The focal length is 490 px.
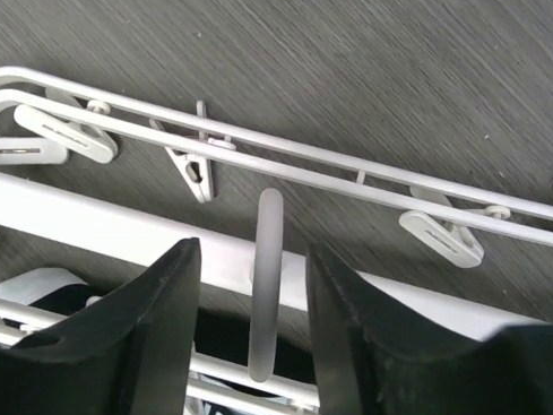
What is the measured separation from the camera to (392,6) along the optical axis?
253 millimetres

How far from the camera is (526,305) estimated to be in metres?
0.272

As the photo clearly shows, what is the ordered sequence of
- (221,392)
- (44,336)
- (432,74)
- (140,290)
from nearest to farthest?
(44,336)
(140,290)
(221,392)
(432,74)

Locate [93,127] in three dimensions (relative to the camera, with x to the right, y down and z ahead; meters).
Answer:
(-0.100, -0.044, 0.261)

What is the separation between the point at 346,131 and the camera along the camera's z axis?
0.866 feet

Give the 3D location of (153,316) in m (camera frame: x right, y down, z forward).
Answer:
(-0.022, 0.019, 0.087)

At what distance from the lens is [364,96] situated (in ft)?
0.855

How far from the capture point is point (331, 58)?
0.258 metres

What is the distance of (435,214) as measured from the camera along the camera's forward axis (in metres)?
0.243

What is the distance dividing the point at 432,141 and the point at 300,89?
0.076 meters

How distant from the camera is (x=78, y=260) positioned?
0.285m

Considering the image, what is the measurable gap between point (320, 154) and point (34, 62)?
0.557 feet

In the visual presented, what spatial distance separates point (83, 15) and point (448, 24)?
19.6 cm

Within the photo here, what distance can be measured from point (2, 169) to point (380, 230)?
21.9 centimetres

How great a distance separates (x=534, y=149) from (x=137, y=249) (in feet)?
0.692

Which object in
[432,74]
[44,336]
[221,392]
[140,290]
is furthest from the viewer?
[432,74]

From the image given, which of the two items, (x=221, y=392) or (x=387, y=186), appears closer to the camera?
(x=221, y=392)

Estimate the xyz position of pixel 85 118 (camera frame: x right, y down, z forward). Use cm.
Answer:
(-9.6, -4.5, 24.1)

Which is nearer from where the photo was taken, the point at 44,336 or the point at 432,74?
the point at 44,336

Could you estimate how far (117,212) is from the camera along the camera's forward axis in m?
0.240

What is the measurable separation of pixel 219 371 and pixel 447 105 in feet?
0.583

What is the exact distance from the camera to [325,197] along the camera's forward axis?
0.270 m

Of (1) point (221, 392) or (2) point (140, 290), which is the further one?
(1) point (221, 392)
